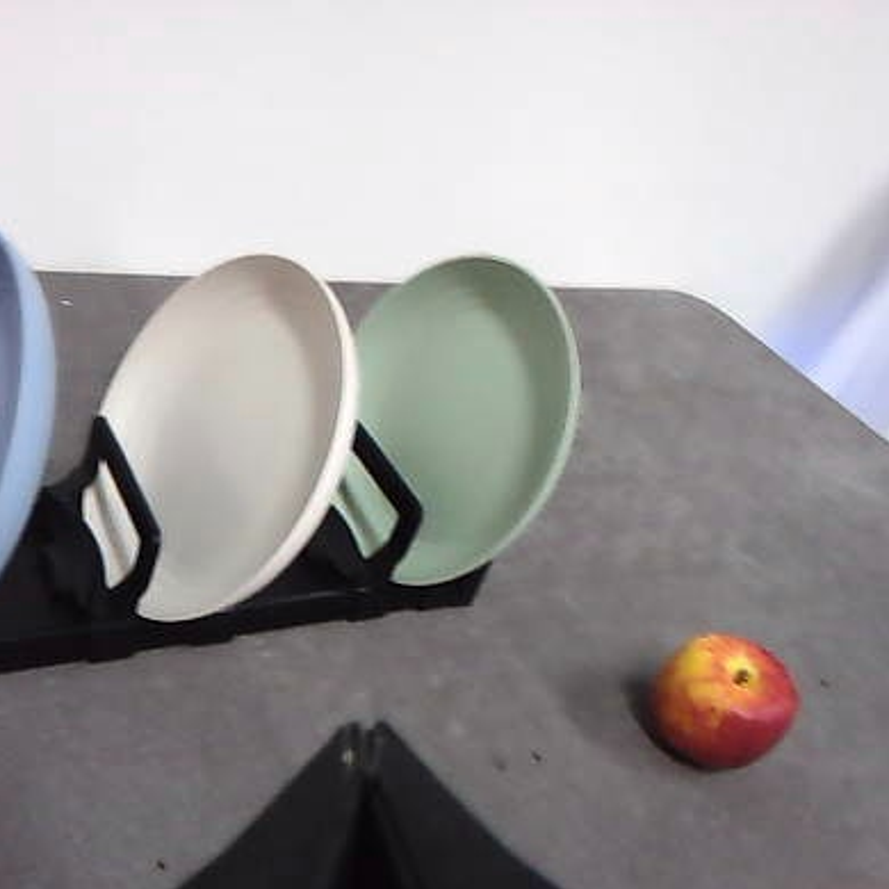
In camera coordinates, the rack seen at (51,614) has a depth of 540 mm.
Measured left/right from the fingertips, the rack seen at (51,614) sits 163 mm to the left.
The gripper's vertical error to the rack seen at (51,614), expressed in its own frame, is 149 mm down.
